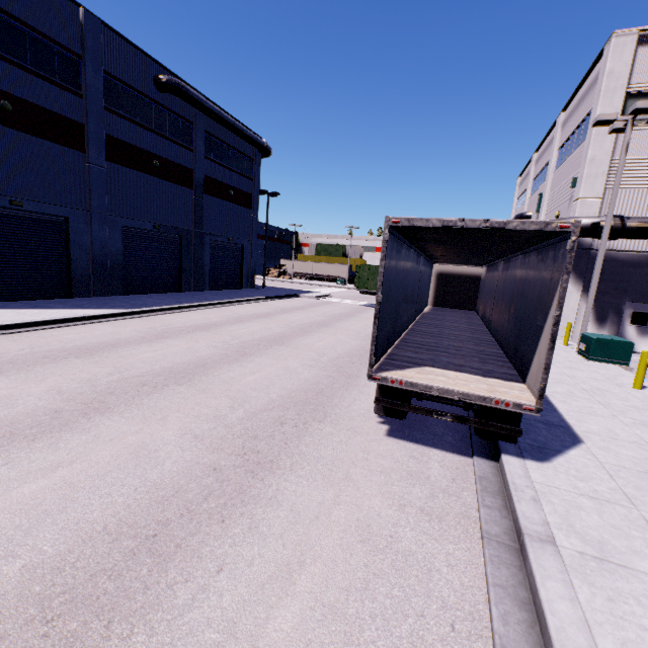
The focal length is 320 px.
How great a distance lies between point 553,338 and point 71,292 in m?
22.2

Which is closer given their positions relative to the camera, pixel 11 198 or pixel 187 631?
pixel 187 631

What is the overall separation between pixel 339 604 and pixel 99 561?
8.10ft

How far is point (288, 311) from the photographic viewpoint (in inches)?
861

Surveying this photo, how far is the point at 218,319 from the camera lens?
16.9 meters

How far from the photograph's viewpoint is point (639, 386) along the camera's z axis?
9.86m

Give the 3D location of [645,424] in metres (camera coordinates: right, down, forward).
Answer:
(7.22, 2.26, 7.28)

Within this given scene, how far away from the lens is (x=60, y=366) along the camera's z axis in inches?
337

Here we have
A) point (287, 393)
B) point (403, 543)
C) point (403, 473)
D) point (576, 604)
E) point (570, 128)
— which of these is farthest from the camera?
point (570, 128)

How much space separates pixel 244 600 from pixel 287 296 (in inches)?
1102

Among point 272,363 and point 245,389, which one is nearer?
point 245,389

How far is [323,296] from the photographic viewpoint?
3366cm

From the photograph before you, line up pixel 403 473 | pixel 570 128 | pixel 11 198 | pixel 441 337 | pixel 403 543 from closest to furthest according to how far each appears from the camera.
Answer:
pixel 403 543, pixel 403 473, pixel 441 337, pixel 11 198, pixel 570 128

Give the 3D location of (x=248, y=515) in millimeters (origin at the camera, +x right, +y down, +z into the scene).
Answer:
(-948, 2410, 4070)

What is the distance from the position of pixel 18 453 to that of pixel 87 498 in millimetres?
1808

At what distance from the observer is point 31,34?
15.1 metres

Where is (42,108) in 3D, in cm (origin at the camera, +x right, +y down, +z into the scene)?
(-1373, -1047, 1577)

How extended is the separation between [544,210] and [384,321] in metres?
24.4

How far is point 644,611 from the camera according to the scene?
3002mm

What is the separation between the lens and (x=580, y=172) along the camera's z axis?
17016 mm

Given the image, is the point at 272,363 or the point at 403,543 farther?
the point at 272,363

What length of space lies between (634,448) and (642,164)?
16982 millimetres

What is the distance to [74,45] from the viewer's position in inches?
655
